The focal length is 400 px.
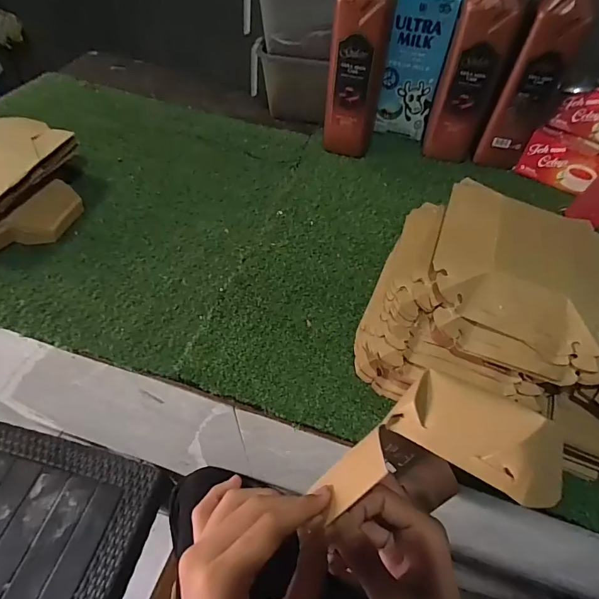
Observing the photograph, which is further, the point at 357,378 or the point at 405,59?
the point at 405,59

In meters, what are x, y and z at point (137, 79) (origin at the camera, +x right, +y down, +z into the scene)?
(-0.304, -0.409, 0.786)

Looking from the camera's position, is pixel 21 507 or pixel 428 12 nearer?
pixel 428 12

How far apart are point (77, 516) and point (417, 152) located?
98.9 cm

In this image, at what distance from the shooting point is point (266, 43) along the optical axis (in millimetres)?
657

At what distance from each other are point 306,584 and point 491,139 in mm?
653

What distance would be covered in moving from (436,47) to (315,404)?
540 mm

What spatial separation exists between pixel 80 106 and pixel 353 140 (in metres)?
0.47

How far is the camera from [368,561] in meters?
0.24

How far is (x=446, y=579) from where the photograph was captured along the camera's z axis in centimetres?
23.7

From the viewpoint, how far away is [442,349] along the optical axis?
36.1 centimetres

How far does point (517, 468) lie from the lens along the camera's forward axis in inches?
8.24

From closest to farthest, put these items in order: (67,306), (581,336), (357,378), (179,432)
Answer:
(581,336) → (357,378) → (67,306) → (179,432)

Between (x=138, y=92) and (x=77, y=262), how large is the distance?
417 millimetres

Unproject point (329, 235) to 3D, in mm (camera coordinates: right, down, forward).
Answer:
(42, -85, 552)

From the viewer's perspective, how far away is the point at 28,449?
2.966ft

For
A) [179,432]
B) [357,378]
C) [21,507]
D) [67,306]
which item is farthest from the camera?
[179,432]

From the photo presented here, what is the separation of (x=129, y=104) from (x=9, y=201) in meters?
0.32

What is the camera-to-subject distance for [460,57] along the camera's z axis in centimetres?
56.3

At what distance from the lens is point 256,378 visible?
15.91 inches

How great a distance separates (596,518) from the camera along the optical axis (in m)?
0.34

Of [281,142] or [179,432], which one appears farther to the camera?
[179,432]

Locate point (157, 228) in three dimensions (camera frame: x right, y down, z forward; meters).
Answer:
(-0.192, -0.094, 0.552)
